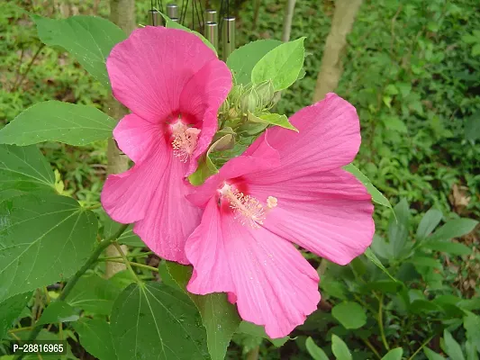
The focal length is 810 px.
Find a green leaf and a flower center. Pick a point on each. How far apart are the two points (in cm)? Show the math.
Green leaf: pixel (82, 40), depth ≈ 62.1 cm
Flower center: pixel (247, 206), depth ≈ 55.9 cm
Offset in the image plane ≈ 17.7 cm
Depth offset = 62.1 - 55.9 = 6.2 cm
Straight-line distance = sqrt(offset in the image plane^2 + depth offset^2) = sqrt(17.7^2 + 6.2^2) = 18.8 cm
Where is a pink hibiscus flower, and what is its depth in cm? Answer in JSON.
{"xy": [283, 218], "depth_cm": 56.5}
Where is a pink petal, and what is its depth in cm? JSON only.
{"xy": [252, 273], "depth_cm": 53.2}
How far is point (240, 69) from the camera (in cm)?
63.2
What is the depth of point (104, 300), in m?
0.827
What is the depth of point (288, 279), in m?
0.539
